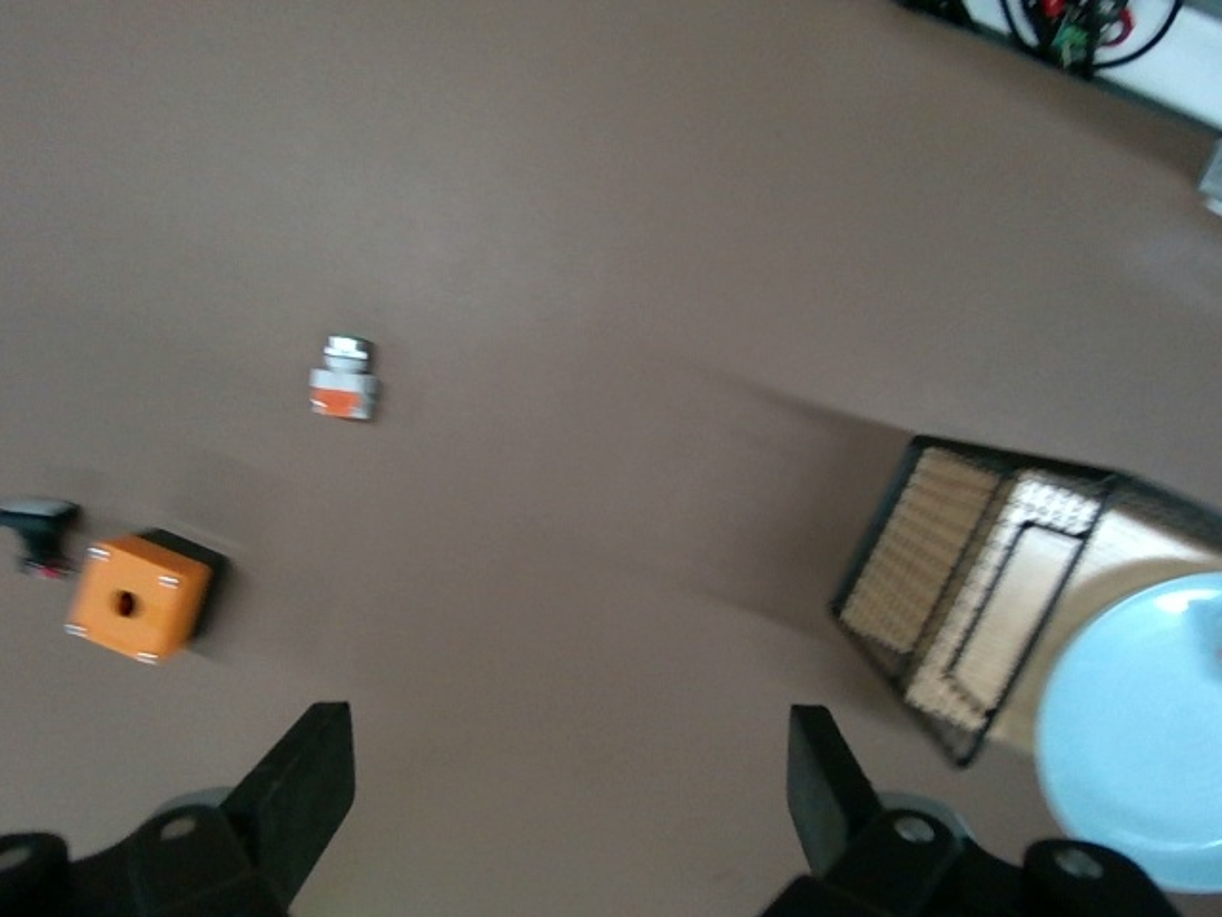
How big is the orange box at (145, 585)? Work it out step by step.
True size ≈ 9.9 cm
Edges: (120, 652), (166, 533)
Size in pixels = √((166 - 120)² + (652 - 533)²) = 128 px
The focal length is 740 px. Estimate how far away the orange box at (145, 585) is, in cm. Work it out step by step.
Distance = focal length · true size / size in pixels = 740 · 9.9 / 128 = 57.2 cm
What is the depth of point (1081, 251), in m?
0.549
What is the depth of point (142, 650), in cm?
56.2
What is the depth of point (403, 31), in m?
0.560
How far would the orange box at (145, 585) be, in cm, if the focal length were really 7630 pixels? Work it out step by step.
Distance = focal length · true size / size in pixels = 7630 · 9.9 / 128 = 590.1 cm
